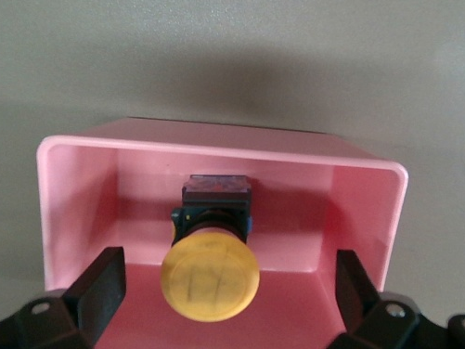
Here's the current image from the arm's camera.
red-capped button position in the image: not found
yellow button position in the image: (209, 278)
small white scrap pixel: no small white scrap visible
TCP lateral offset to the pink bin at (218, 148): left 0.004 meters
